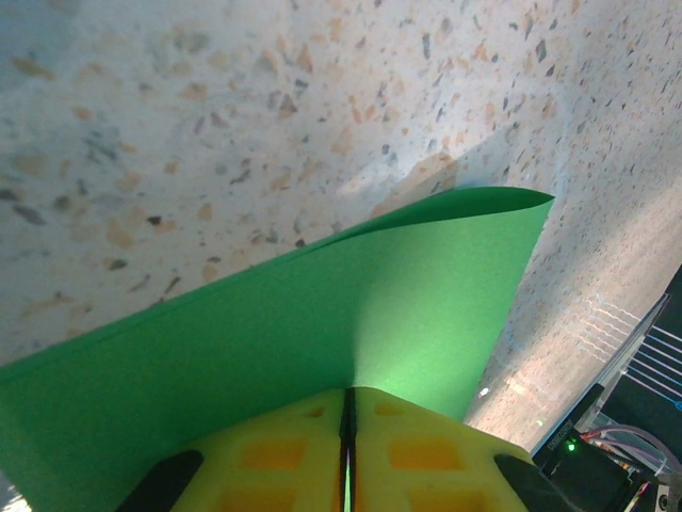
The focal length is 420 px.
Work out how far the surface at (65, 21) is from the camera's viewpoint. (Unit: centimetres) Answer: 3.4 cm
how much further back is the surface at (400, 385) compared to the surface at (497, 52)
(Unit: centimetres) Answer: 3.0 cm
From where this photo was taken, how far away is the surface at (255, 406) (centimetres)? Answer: 7.2 cm
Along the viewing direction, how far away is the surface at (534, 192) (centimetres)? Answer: 9.8 cm
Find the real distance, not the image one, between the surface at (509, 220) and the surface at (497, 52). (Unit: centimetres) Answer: 3.7 cm
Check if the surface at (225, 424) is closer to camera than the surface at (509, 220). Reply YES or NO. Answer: YES
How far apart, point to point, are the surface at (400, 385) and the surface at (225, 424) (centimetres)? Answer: 4.9 cm
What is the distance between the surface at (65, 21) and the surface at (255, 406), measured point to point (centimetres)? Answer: 6.0 cm
